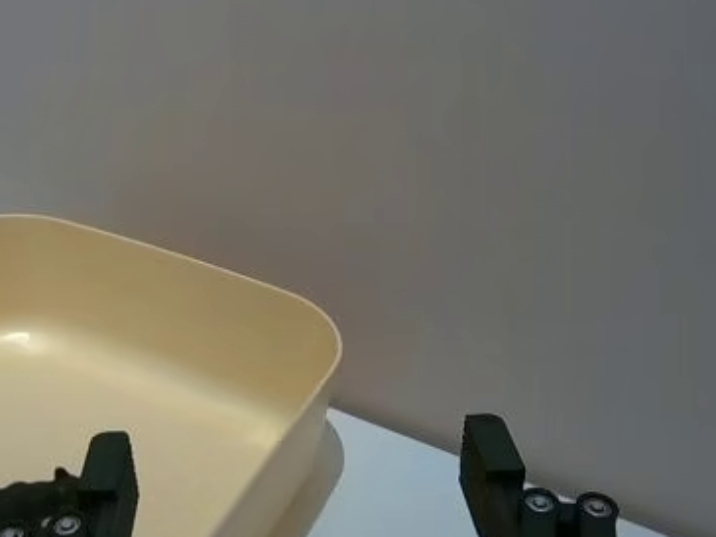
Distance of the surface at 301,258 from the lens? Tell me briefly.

About 43.9 cm from the camera.

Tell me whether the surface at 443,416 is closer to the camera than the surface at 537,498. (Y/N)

N

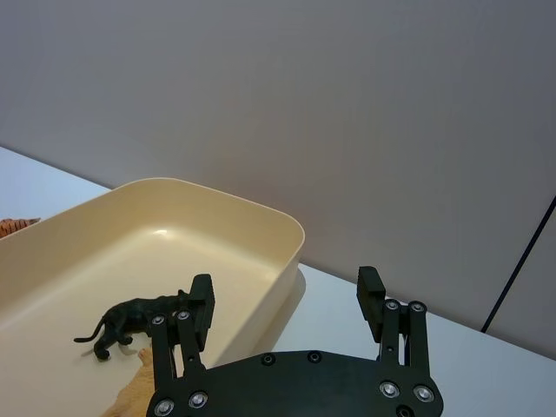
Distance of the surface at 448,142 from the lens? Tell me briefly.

About 33.6 cm from the camera.

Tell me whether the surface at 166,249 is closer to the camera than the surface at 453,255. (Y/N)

N

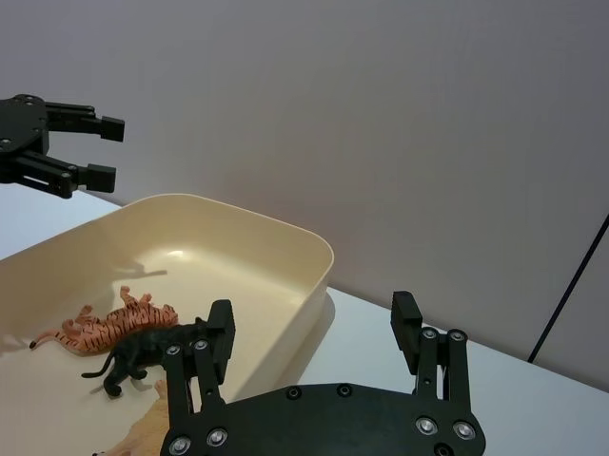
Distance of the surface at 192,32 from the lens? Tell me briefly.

About 40.7 cm from the camera.

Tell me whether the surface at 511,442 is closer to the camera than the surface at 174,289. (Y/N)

Y

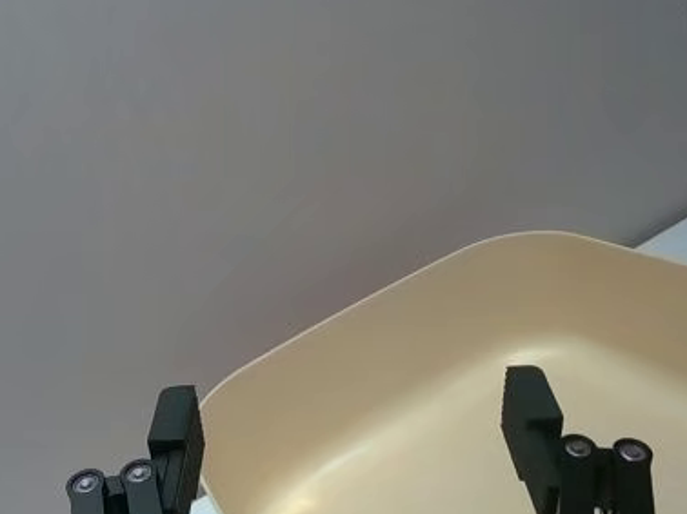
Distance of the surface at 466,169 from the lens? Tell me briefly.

About 45.1 cm from the camera.

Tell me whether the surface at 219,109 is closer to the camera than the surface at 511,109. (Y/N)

Y

